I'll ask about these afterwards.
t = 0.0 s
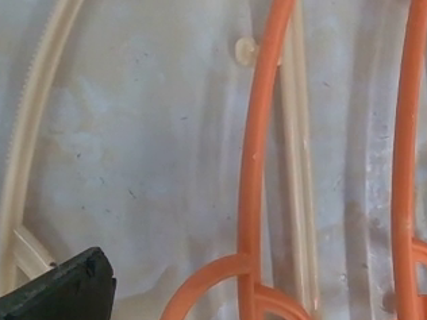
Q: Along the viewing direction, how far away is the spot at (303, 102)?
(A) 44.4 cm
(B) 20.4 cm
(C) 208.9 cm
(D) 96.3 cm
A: (B)
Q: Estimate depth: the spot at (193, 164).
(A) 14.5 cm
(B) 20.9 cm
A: (B)
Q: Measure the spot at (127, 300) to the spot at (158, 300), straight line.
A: 1.1 cm
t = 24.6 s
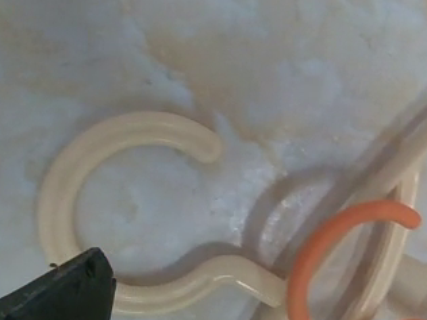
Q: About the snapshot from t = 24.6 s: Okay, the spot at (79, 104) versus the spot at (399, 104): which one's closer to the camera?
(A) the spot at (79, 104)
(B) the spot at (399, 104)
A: (A)
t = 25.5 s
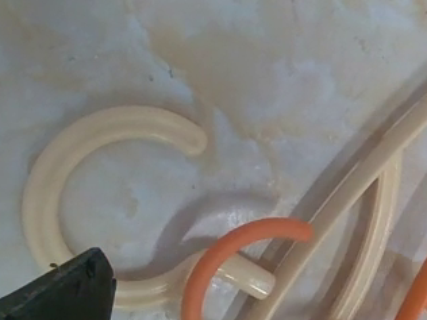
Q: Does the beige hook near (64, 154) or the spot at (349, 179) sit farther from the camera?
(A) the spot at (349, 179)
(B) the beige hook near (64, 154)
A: (A)
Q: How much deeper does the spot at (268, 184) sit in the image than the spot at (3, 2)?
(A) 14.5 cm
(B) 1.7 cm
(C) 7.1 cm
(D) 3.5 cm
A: (D)
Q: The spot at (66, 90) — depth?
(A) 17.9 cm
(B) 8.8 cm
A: (A)
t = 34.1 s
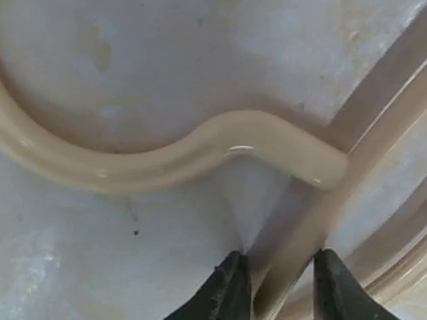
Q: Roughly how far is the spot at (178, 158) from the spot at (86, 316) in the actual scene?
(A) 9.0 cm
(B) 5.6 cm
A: (B)
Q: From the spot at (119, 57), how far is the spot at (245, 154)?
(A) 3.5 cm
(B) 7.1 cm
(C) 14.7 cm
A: (A)
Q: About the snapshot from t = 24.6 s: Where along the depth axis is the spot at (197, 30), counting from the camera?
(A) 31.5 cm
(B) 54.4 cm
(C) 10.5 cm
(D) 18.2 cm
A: (D)
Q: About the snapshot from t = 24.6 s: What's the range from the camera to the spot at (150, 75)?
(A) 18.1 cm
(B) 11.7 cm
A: (A)
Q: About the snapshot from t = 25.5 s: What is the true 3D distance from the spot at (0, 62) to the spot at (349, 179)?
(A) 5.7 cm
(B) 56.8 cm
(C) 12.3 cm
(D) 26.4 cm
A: (C)
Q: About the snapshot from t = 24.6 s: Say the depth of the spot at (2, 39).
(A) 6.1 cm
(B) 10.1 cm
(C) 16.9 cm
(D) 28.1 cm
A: (C)
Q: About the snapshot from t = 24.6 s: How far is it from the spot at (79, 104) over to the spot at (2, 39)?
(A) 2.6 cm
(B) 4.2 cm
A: (A)
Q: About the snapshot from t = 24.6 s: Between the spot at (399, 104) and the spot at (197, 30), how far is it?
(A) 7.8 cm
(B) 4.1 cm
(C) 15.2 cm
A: (A)
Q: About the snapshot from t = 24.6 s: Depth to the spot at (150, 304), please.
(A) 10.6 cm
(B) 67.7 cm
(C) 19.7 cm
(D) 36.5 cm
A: (C)
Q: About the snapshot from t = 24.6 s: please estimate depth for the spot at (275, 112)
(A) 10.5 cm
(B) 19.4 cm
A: (B)
